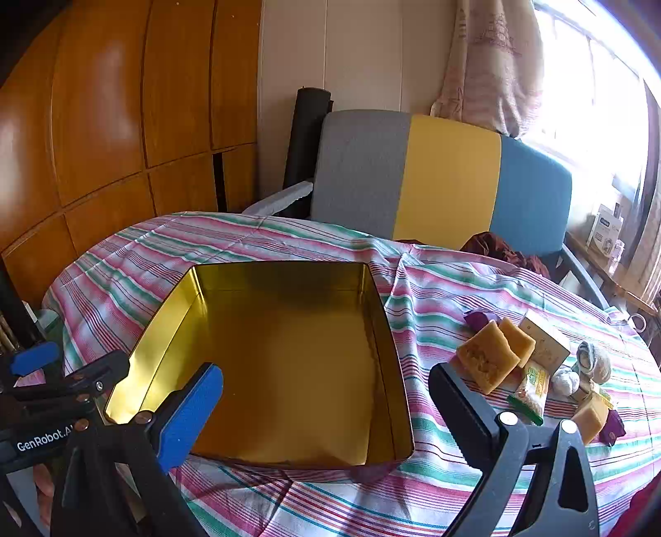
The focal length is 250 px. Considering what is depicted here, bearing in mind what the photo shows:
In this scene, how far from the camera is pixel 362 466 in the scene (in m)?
0.143

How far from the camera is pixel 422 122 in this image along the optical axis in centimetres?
78.8

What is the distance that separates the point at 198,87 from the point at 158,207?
580 mm

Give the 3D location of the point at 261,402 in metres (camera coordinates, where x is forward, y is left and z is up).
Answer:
(0.240, 0.066, -0.119)

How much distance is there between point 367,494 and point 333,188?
104.4 cm

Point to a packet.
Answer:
(533, 388)

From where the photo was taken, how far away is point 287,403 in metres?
0.240

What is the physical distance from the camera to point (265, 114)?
119.3 centimetres

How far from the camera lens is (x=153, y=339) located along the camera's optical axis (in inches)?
10.00

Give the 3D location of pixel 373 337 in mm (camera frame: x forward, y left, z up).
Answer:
(318, -63, -64)

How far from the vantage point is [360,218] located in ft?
3.337

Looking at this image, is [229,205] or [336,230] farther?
[229,205]

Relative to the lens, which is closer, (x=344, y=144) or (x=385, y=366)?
(x=385, y=366)

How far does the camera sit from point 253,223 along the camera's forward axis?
1.978 feet

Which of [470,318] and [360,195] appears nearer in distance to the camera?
[470,318]

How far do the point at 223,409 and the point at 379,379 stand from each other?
17.2 cm

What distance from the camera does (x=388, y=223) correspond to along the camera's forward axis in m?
0.977

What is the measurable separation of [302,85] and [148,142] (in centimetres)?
84.9
